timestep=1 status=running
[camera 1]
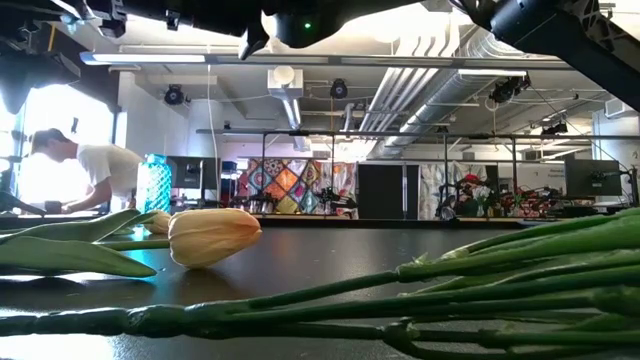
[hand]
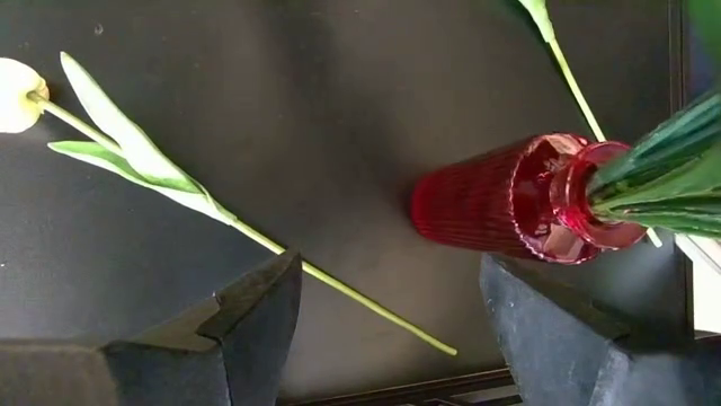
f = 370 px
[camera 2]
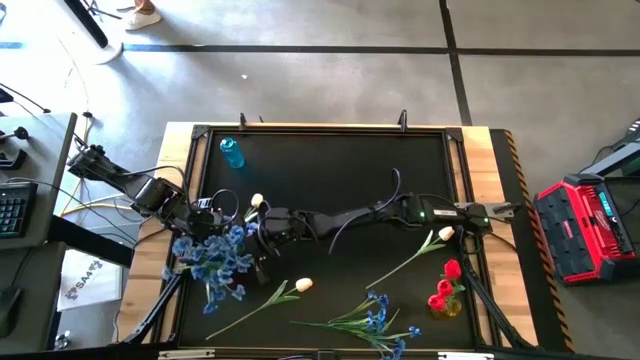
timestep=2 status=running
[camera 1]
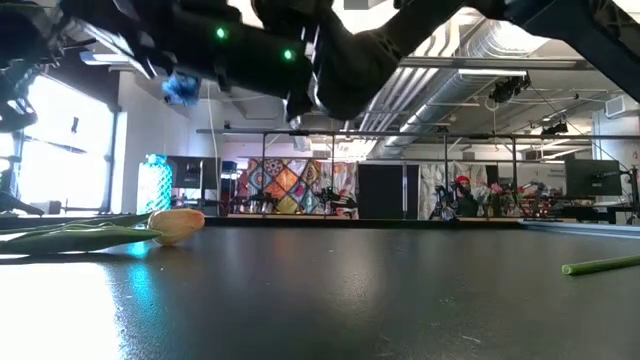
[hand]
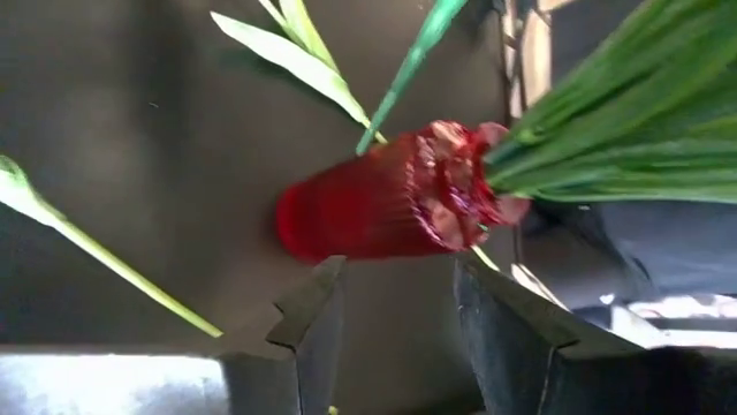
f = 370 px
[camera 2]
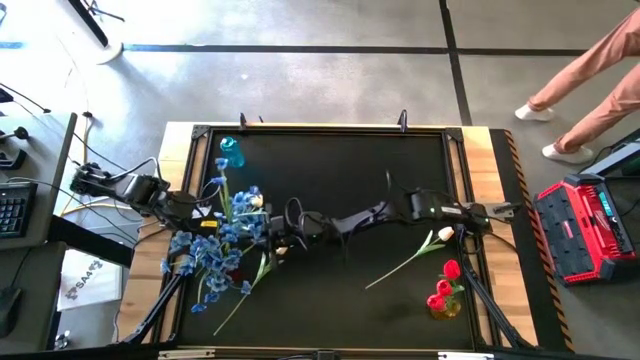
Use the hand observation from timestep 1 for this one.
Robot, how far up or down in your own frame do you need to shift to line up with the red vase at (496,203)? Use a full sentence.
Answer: Viewed through the wrist-mounted camera, the red vase at (496,203) is displaced vertically from the gripper's boresight by 0.5 centimetres up.
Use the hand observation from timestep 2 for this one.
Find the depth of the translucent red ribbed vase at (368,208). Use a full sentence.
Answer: The distance between the lens and the translucent red ribbed vase at (368,208) is 15.4 centimetres.
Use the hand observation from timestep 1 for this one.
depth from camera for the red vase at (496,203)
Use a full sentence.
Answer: The red vase at (496,203) appears at a camera distance of 15.0 centimetres.
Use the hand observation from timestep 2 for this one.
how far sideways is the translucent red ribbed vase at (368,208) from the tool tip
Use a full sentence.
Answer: With respect to the gripper tips, the lateral displacement of the translucent red ribbed vase at (368,208) is 1.1 centimetres to the left.
